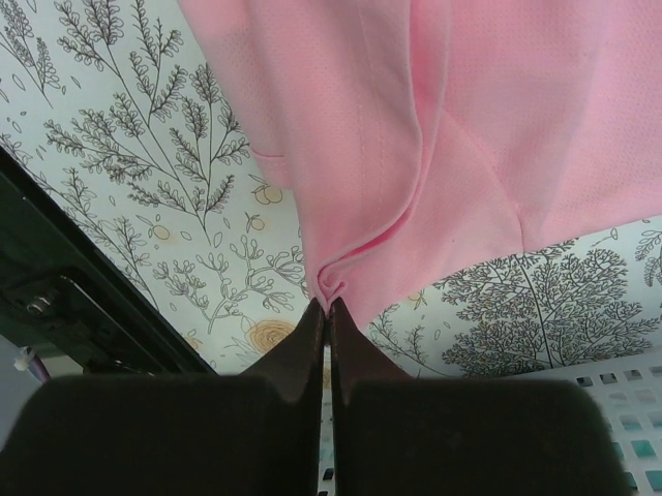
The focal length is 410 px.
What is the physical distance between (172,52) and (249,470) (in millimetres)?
163

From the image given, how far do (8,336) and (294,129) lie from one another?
29.5 centimetres

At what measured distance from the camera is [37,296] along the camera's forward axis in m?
0.26

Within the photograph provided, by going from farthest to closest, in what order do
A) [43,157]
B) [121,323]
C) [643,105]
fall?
[121,323] > [43,157] > [643,105]

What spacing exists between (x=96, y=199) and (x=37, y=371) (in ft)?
0.69

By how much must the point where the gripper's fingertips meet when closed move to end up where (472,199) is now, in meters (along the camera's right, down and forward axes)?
(0.055, -0.039, 0.006)

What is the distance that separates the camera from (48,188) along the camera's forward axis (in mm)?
205

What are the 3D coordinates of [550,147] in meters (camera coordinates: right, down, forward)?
(0.077, -0.037, 0.141)

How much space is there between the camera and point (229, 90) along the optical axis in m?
0.15

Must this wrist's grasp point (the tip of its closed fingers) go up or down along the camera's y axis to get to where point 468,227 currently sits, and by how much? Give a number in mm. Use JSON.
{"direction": "up", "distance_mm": 29}

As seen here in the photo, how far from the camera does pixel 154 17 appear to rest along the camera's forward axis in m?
0.15

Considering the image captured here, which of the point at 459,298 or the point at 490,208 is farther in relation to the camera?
the point at 459,298

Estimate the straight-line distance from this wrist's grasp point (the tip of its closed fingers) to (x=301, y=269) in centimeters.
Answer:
6.7

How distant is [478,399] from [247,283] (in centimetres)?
20.3

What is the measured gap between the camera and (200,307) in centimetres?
24.7

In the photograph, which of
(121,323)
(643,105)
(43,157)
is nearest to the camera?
(643,105)

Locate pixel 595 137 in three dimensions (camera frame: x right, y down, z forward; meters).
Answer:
(0.093, -0.040, 0.141)

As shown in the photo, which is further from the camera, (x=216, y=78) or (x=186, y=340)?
(x=186, y=340)

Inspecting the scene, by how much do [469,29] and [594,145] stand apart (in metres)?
0.06

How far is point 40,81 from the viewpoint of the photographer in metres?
0.17

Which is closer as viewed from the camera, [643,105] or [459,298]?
[643,105]

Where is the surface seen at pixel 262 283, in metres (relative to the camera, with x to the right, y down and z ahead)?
(-0.038, 0.017, 0.225)

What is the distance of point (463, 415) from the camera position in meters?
0.03

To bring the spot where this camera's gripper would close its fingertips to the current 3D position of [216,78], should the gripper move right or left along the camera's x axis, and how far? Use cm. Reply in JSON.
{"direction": "left", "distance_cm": 4.0}

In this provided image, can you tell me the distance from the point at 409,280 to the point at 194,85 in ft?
0.40

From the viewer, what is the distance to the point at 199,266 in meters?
0.23

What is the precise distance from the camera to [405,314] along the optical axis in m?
0.22
